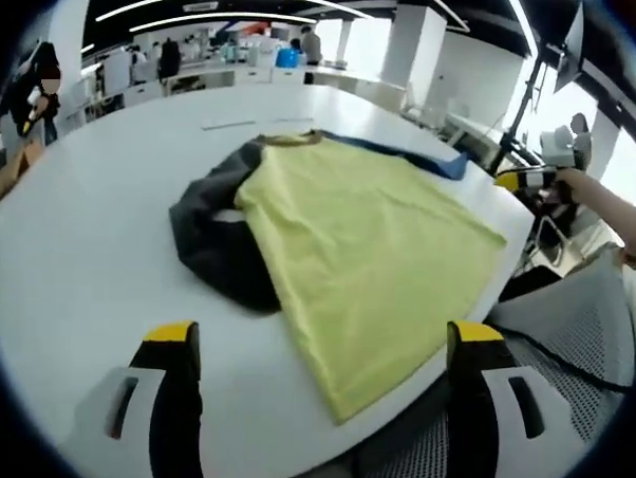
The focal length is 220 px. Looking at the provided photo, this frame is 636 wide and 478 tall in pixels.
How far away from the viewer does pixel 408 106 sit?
2.906 m

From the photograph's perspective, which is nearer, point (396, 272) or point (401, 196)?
point (396, 272)

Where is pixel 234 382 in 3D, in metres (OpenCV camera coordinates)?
(-0.062, 0.107, 0.133)

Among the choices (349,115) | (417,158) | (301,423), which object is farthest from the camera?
(349,115)

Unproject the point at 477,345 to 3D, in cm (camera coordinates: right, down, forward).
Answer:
(7.1, 4.8, 7.3)

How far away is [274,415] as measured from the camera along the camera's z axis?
0.120 m

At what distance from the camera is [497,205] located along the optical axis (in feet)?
1.281

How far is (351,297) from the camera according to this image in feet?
0.635

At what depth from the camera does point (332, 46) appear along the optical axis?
13.575 feet

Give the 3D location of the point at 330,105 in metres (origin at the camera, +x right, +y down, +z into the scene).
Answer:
(0.041, -0.467, 0.687)

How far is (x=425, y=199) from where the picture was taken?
0.330 meters

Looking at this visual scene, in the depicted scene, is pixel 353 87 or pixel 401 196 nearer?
pixel 401 196

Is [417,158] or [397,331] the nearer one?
[397,331]

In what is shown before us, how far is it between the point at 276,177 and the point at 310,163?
0.081 meters

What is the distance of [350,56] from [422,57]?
2.305 metres

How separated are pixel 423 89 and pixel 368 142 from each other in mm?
4200

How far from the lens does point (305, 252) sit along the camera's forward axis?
216 mm

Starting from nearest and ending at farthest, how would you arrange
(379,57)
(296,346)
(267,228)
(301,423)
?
(301,423)
(296,346)
(267,228)
(379,57)

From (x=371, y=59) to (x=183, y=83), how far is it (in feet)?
13.663

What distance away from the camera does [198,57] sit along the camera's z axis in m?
3.594

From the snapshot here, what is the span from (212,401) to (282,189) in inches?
9.38

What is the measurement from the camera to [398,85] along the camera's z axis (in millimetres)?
3141

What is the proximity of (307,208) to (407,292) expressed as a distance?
0.475 feet
